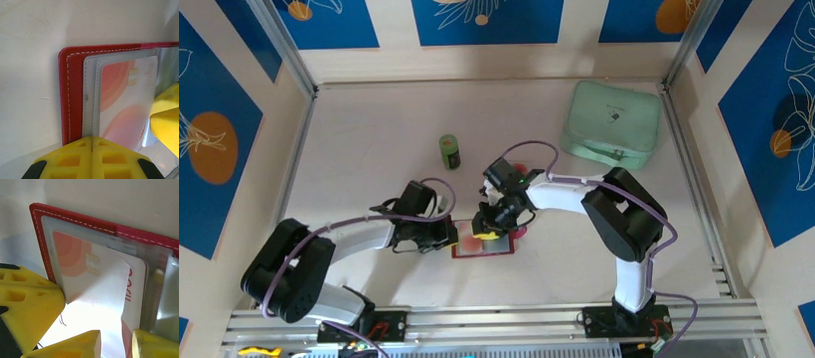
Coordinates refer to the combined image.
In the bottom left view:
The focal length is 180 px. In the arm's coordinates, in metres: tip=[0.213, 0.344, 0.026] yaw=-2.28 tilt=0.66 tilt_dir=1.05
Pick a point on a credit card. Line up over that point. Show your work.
Credit card: pixel (101, 287)
Going straight down, the gripper lands at: (124, 330)
Error right in the picture: about -0.015 m
Error up in the picture: about 0.022 m
Picture right, in the arm's axes = (cos(yaw), sin(yaw)) = (cos(-2.28), sin(-2.28)) = (-0.651, -0.759)
Picture up, in the arm's axes = (-sin(yaw), cos(yaw)) = (0.759, -0.651)
Move = error right * picture right + error up * picture up = -0.015 * (-0.651, -0.759) + 0.022 * (0.759, -0.651) = (0.026, -0.003) m
Target = tip + move = (0.213, 0.344) + (0.026, -0.003) = (0.239, 0.341) m
Length of the move = sqrt(0.026^2 + (-0.003)^2) = 0.026 m
Lined up before moving (within 0.02 m)? 0.026 >= 0.02, so no
